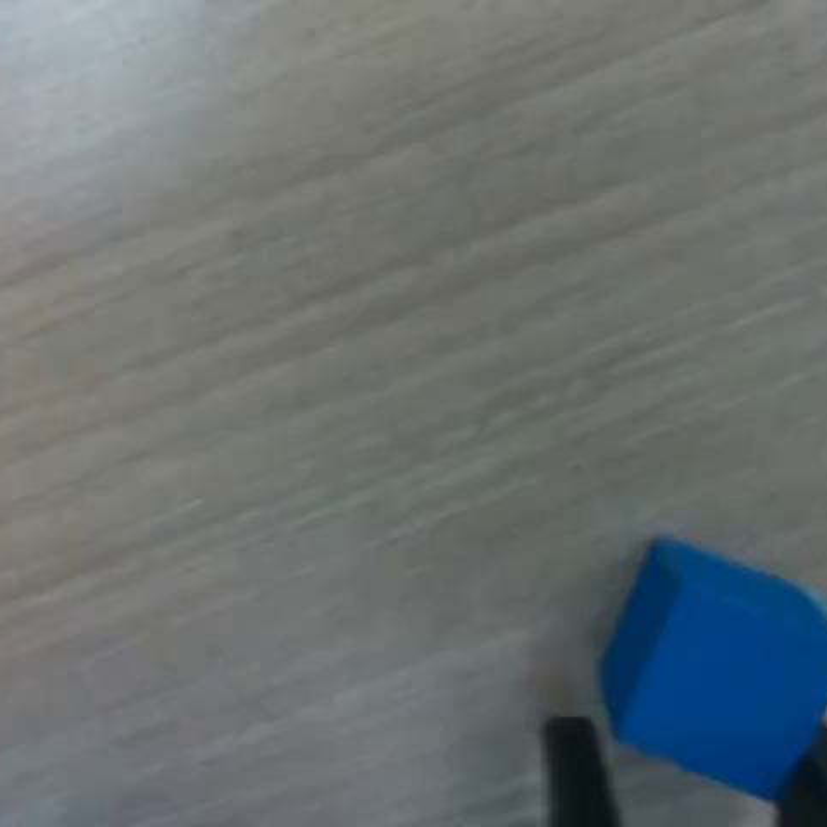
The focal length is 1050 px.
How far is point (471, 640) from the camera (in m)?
0.171
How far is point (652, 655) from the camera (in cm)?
14.6
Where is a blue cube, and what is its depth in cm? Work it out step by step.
Position in the image: (724, 667)
Endpoints: (619, 626), (824, 711)
Apparent size = √((824 − 619)² + (711 − 626)²) = 222 px
True size ≈ 3.2 cm
Distance = focal length × true size ÷ apparent size = 1050 × 3.2 ÷ 222 = 15.1 cm
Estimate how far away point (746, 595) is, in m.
0.147
